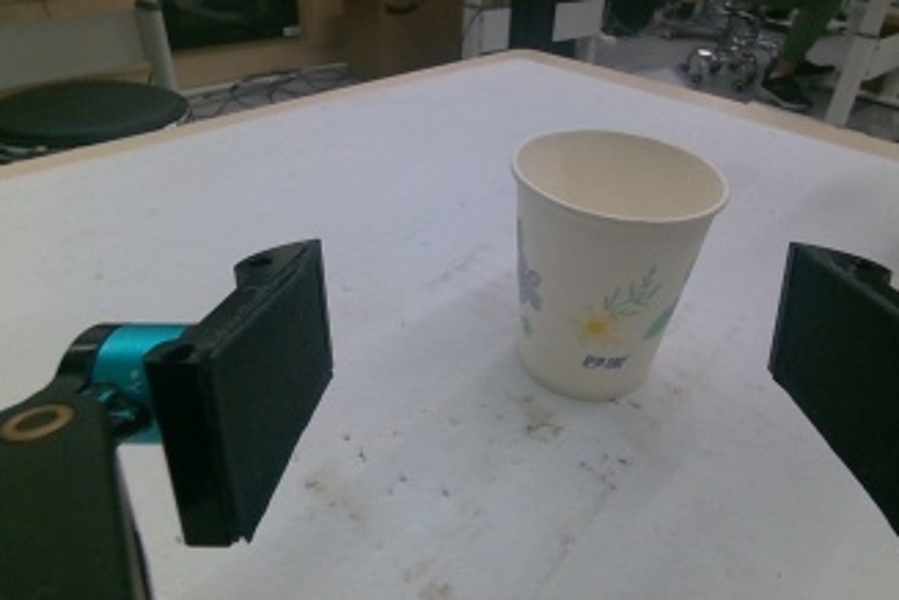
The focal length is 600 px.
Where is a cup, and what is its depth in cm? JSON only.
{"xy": [619, 196], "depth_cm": 23.1}
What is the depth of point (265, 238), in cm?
29.9
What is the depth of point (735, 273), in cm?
30.2
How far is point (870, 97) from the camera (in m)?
2.829
